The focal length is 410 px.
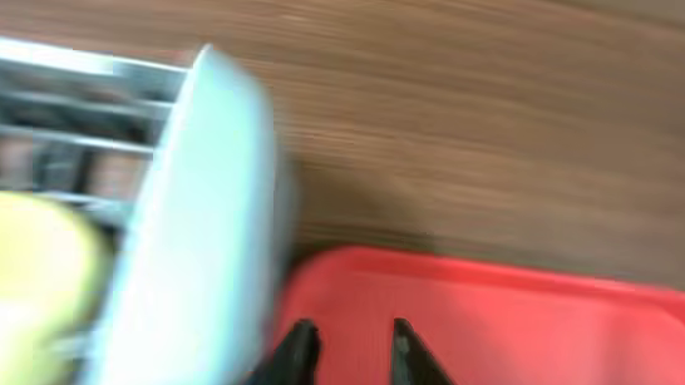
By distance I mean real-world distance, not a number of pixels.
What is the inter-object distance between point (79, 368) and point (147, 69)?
0.122 m

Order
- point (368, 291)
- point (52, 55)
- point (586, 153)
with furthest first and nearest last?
point (586, 153), point (368, 291), point (52, 55)

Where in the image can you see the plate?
(205, 221)

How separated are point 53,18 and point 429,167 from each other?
272mm

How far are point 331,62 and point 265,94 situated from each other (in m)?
0.053

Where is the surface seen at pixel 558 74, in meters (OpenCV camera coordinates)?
(0.165, -0.090, 0.304)

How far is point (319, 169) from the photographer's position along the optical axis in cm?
27.1

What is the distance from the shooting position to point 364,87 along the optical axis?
28.7 cm

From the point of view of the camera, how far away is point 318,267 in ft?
0.830

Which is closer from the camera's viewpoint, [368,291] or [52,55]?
[52,55]

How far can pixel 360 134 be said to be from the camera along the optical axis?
0.279 metres

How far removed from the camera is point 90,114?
21.7 centimetres

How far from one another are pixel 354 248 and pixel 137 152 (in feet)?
0.485

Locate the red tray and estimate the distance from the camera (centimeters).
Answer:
[517, 345], 25.6 centimeters

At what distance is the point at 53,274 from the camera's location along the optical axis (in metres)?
0.145

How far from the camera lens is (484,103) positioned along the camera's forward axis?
0.293 metres

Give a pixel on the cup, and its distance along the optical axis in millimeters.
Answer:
(14,282), 140 millimeters

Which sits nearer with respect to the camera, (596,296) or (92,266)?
(92,266)

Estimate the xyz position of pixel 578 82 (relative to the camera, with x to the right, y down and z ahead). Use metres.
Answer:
(0.181, -0.084, 0.305)

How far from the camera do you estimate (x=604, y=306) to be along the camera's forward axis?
0.266 metres
